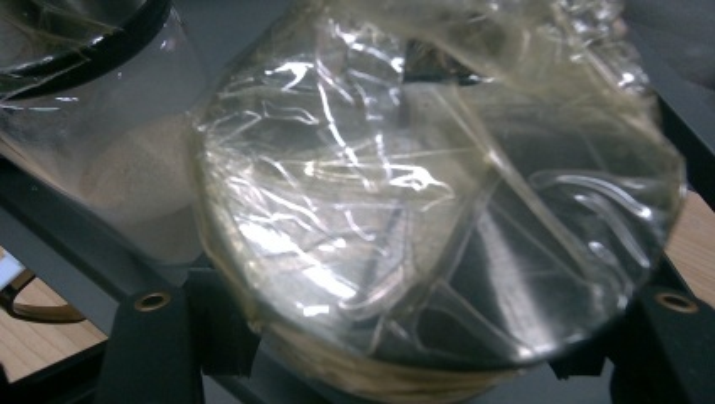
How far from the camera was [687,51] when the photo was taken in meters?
1.418

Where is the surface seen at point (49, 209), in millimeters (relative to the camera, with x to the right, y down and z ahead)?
(-140, 3, 166)

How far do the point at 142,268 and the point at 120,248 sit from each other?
16 mm

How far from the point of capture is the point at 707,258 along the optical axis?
25.6 centimetres

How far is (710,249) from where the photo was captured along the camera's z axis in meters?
0.261

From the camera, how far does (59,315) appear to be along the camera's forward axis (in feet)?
0.656

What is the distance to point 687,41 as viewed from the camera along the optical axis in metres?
1.444

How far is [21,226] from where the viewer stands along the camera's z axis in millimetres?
151

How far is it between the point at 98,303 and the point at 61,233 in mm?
53

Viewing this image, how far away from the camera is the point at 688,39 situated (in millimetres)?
1446

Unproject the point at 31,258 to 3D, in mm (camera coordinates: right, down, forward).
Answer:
(-128, 22, 143)

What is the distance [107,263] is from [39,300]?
14.6 cm

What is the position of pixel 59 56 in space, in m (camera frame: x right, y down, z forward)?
(-0.064, -0.031, 0.078)

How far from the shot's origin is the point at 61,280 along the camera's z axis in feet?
0.451

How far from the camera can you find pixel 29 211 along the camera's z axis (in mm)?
164
